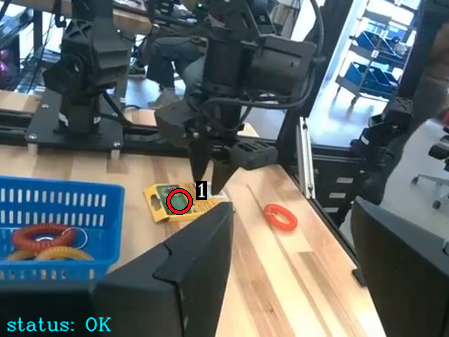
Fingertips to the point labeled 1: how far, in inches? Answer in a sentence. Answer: Measured at the fingertips, my distance to the point labeled 1 is 14.4 inches.
